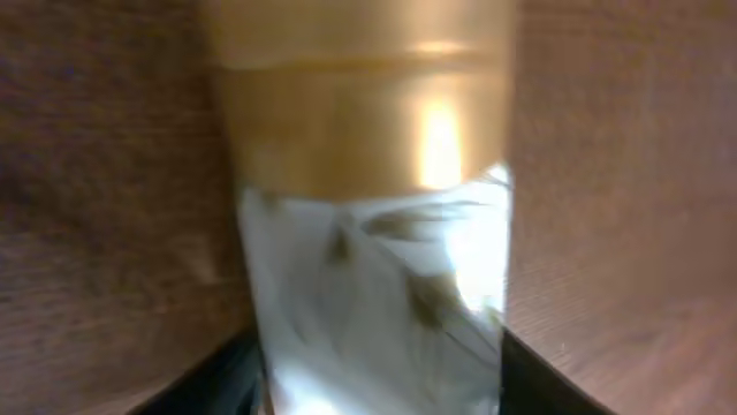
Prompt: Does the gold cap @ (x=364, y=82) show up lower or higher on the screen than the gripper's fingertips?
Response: higher

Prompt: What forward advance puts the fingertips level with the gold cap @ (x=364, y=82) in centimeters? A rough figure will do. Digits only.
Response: 2

